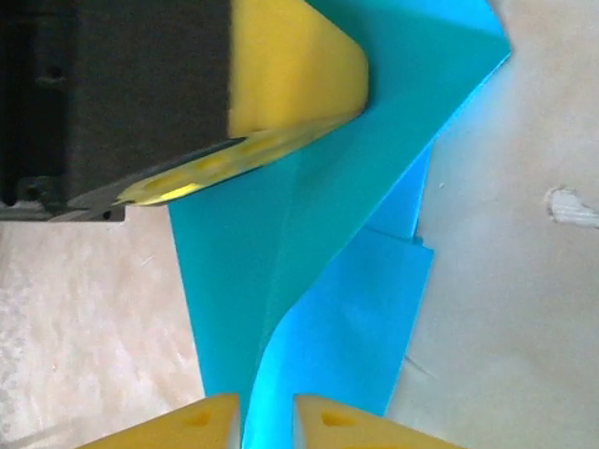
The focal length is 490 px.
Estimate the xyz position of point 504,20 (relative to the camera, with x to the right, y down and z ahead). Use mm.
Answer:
(40, -40, 98)

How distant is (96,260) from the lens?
232 mm

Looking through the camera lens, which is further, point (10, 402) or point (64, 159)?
point (10, 402)

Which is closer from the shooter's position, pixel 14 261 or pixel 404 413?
pixel 404 413

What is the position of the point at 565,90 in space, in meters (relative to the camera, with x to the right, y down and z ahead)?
(0.046, -0.023, 0.089)

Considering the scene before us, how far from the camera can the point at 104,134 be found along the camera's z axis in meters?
0.09

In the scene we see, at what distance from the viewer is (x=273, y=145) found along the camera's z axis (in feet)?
0.37

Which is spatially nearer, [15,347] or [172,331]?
[172,331]

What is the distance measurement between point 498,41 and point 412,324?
59mm

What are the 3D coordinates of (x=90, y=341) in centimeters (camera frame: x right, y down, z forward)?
(-10.1, 5.6, 22.9)

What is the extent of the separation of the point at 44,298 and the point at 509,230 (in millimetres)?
277

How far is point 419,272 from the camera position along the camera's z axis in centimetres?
10.4

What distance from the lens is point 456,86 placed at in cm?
10.2

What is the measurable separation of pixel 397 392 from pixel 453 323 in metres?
0.02

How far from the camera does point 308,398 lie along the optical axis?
8.7 cm

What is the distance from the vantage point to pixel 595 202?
84 millimetres

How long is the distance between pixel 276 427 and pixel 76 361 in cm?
16.1

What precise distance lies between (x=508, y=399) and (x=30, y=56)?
0.379ft

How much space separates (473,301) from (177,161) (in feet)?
0.21

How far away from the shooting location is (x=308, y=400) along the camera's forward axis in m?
0.09

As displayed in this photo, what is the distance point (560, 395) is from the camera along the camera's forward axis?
8.4 cm

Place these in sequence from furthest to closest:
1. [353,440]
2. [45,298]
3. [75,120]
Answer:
[45,298], [75,120], [353,440]

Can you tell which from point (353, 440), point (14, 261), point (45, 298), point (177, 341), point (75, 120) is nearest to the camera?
point (353, 440)
